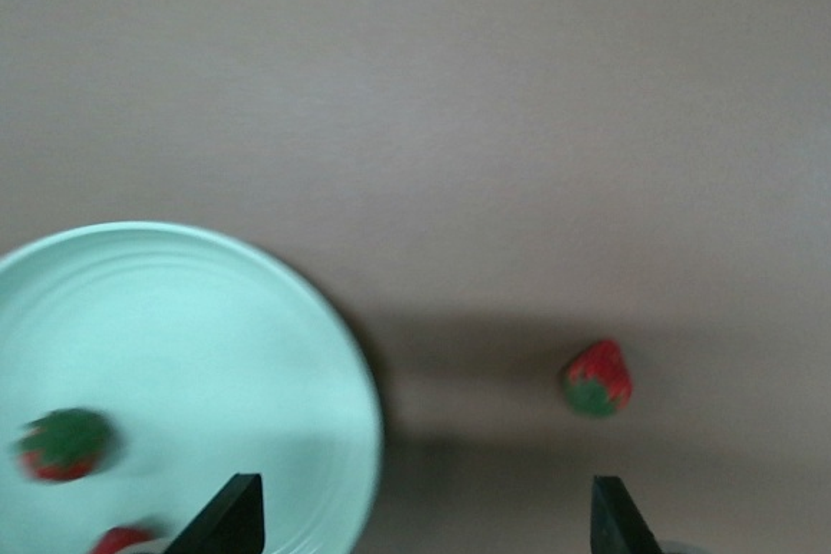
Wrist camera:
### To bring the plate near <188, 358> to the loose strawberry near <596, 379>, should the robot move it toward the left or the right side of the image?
Right.

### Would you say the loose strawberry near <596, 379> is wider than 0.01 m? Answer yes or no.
Yes.

